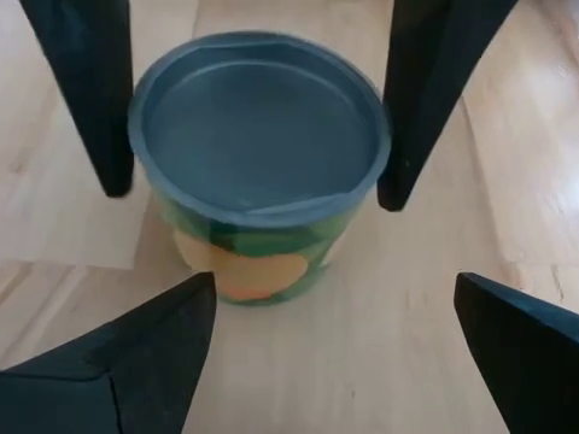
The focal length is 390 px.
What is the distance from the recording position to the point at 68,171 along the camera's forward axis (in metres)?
0.150

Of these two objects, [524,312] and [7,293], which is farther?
[7,293]

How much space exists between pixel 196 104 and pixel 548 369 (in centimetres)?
10.2

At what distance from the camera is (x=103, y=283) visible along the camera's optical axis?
0.131m

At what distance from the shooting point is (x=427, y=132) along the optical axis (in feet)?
0.313

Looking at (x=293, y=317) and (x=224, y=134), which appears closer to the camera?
(x=224, y=134)

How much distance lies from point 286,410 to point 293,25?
184 millimetres

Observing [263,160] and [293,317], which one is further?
[293,317]

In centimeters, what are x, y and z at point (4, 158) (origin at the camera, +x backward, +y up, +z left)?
(-15.0, 2.2, 10.7)

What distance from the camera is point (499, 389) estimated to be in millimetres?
85

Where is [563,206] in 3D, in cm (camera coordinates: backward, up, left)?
(-16.7, 0.5, -12.2)

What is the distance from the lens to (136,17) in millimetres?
198

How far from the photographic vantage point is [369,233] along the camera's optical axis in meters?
0.150

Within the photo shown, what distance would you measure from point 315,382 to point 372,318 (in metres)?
0.029

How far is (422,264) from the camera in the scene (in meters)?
0.146

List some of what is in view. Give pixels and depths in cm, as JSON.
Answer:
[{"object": "can", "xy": [259, 157], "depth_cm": 10.3}]

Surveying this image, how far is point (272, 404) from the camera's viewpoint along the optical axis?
0.118 metres

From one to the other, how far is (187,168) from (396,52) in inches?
2.40
